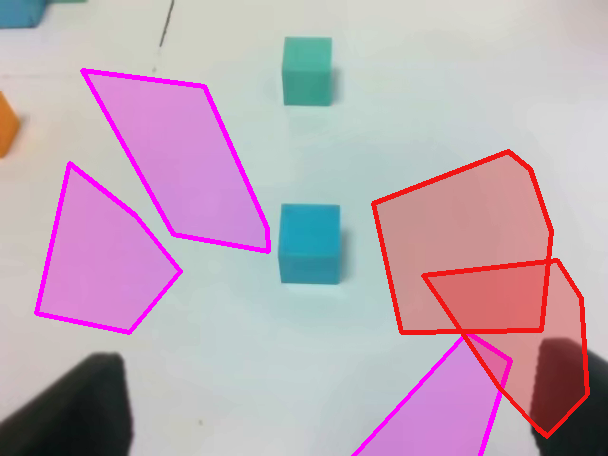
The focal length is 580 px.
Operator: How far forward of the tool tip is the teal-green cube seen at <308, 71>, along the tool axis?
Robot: approximately 38.9 centimeters
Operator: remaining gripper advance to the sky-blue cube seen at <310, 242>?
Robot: approximately 24.4 centimeters
